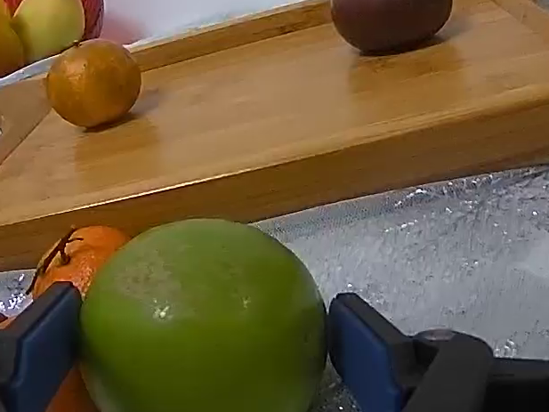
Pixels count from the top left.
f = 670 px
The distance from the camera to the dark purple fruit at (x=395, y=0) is 31.7 centimetres.
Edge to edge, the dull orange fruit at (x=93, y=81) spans 5.2 centimetres.
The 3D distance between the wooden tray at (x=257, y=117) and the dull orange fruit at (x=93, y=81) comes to 9.4 centimetres.
